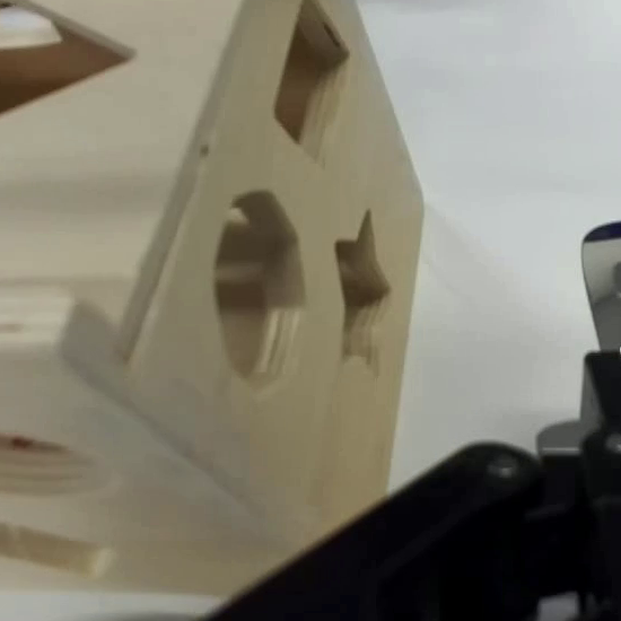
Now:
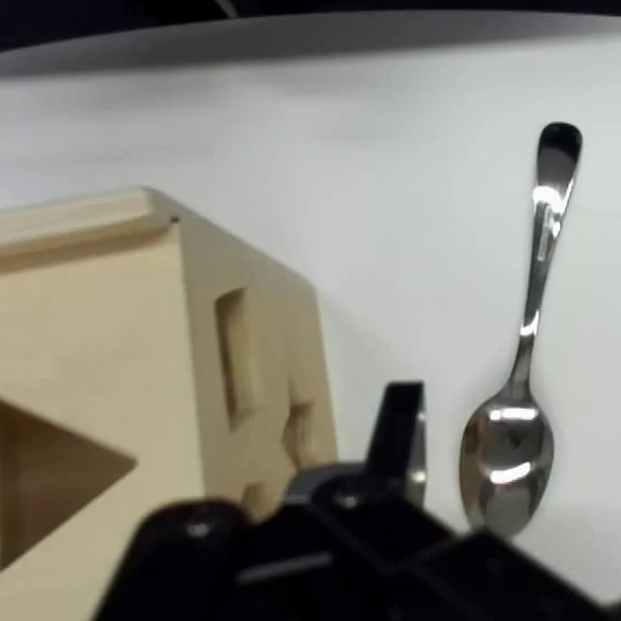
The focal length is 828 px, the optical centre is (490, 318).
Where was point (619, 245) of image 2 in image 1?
out of view
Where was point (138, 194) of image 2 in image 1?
out of view
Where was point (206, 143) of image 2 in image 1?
hidden
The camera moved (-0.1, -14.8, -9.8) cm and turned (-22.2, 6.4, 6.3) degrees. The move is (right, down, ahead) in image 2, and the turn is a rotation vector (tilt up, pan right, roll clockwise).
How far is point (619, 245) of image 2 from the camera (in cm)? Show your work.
Match in image 1: out of view, so can't triangulate
Depth by eye ≈ 34.7 cm
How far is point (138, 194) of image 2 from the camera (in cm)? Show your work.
Match in image 1: out of view, so can't triangulate
Depth by eye ≈ 23.0 cm
